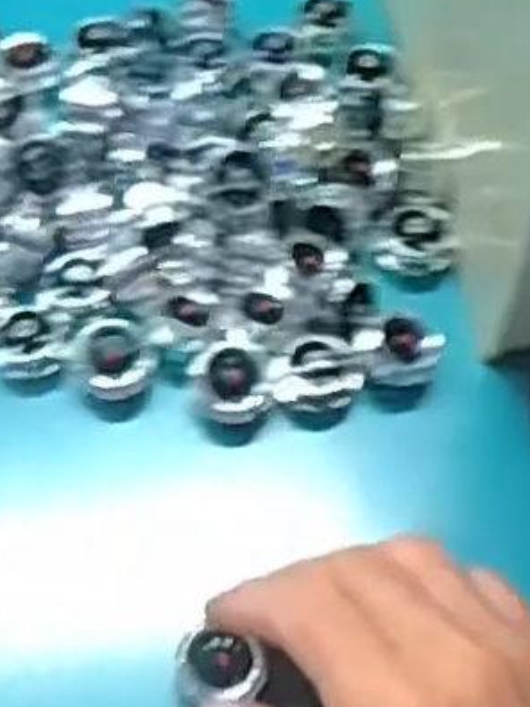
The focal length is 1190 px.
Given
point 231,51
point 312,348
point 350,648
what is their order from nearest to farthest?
1. point 350,648
2. point 312,348
3. point 231,51

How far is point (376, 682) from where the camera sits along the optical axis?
26.6 cm

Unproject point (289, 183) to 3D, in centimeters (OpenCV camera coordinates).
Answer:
(0.7, -5.5, 40.0)

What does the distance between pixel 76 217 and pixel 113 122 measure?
4.0 cm

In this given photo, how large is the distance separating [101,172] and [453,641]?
21.1cm

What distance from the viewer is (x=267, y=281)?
0.396 m

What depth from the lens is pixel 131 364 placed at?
0.375 metres

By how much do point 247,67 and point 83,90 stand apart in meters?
0.064

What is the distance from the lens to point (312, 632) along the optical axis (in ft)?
0.923

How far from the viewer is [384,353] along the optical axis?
1.238 ft

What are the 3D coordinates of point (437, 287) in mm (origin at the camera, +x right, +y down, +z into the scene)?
(58, -22, 414)

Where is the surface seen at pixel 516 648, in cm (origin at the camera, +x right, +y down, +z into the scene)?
(5.9, 6.9, 28.0)

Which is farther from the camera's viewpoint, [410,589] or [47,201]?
[47,201]

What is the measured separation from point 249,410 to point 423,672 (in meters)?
0.120

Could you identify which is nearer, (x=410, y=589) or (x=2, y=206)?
(x=410, y=589)

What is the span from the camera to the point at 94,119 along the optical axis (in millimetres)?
427

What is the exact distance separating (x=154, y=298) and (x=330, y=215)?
68 mm

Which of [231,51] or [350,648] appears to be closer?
[350,648]

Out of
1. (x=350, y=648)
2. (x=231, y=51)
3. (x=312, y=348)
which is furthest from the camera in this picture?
(x=231, y=51)

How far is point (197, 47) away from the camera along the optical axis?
0.458 metres

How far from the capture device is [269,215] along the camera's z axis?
1.315 feet

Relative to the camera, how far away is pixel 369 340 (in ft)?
1.247

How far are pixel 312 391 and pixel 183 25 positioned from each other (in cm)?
16.7
